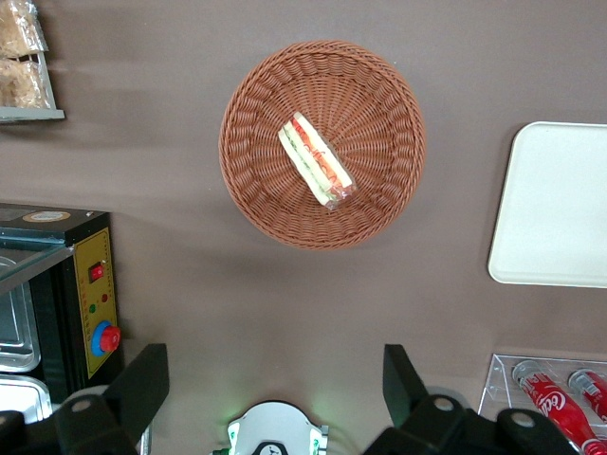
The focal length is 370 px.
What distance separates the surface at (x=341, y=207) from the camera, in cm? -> approximately 59.0 centimeters
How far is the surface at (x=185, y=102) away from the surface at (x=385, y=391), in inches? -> approximately 21.2 inches
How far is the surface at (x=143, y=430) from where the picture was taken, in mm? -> approximately 123 millimeters
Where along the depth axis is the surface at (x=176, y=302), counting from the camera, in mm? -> approximately 667 millimeters
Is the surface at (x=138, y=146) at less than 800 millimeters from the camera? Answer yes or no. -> yes
